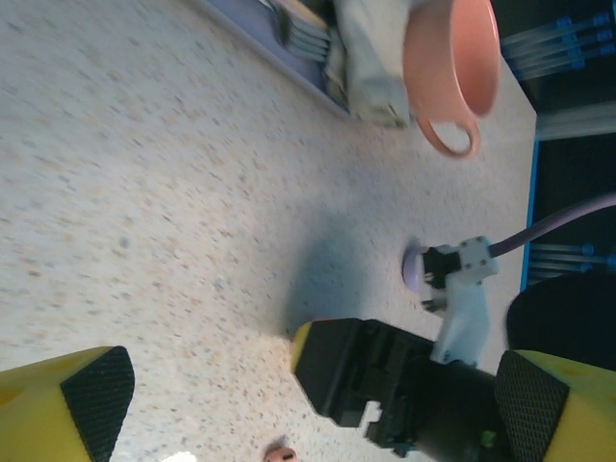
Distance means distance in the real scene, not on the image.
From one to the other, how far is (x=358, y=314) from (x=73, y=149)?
0.840 feet

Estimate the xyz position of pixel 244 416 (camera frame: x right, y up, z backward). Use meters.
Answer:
(-0.043, -0.127, -0.254)

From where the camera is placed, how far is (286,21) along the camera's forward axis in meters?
0.26

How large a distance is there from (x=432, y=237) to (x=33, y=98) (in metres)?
0.39

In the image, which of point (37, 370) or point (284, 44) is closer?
point (37, 370)

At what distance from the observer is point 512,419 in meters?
0.09

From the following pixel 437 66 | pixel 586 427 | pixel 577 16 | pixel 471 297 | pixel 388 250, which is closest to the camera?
pixel 586 427

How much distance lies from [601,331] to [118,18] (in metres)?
0.25

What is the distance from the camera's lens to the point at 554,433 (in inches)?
2.88

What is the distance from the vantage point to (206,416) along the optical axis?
234 mm

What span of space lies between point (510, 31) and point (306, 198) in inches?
19.15

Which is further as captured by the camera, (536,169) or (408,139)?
(536,169)

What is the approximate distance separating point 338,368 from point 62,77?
0.21 meters

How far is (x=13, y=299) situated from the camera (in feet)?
0.54

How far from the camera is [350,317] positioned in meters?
0.34

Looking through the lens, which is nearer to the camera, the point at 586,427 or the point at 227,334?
the point at 586,427

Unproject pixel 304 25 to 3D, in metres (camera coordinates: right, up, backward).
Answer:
(-0.002, 0.148, -0.270)

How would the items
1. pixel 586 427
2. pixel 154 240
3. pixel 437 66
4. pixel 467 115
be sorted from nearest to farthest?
pixel 586 427, pixel 154 240, pixel 437 66, pixel 467 115

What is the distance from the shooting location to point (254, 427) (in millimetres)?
260

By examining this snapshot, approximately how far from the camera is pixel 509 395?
9.0 cm

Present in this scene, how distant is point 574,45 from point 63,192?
70.1 centimetres

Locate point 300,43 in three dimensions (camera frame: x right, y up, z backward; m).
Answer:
(-0.005, 0.135, -0.270)

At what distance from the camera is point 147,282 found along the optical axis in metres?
0.21
